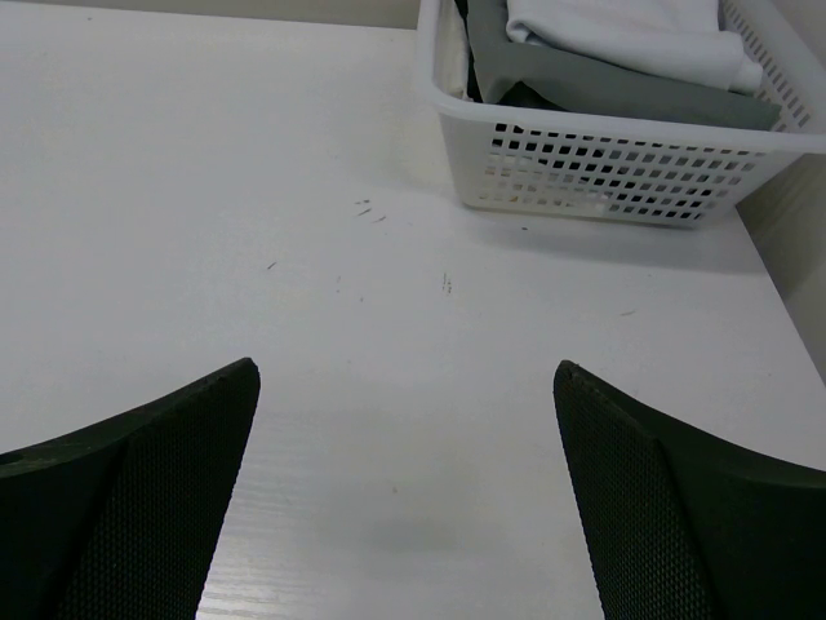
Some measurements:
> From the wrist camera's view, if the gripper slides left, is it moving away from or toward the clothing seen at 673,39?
away from
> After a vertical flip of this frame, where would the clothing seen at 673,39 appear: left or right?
right
